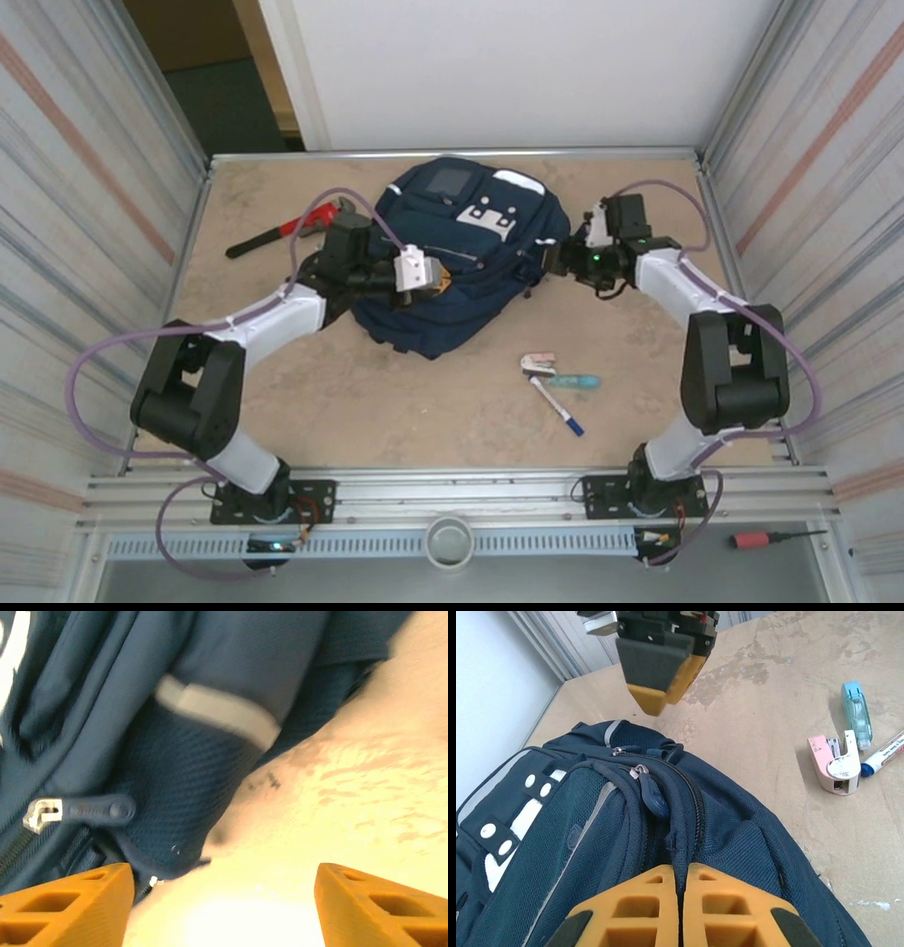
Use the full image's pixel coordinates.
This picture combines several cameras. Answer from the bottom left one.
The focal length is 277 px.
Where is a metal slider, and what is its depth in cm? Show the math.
Location: (50, 807)
Edges: (43, 798), (43, 829)
Apparent span = 829 - 798 = 31 px
Real span ≈ 1.3 cm
Distance = focal length · real span / apparent span = 277 · 1.3 / 31 = 11.6 cm
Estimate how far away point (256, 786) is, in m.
0.185
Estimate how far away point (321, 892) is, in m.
0.089
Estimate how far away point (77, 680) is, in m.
0.120
